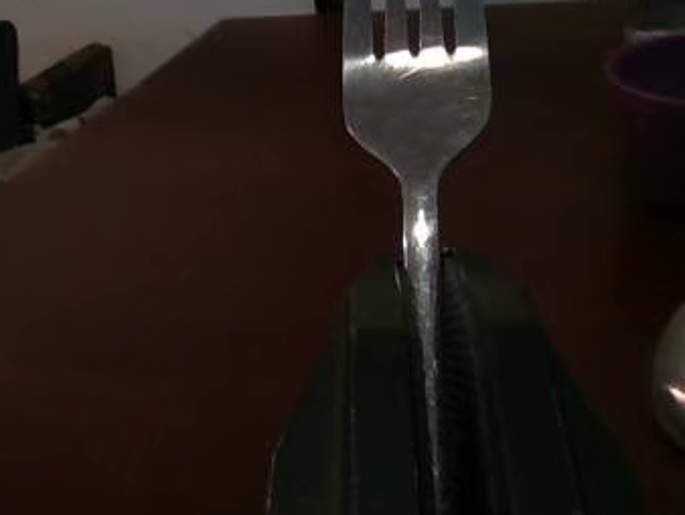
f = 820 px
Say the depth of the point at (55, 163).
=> Approx. 594 millimetres
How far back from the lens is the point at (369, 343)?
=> Approx. 85 millimetres
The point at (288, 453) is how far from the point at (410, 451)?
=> Approx. 11 millimetres
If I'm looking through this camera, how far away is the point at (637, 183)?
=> Approx. 427 millimetres
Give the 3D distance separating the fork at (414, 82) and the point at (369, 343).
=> Approx. 50 millimetres
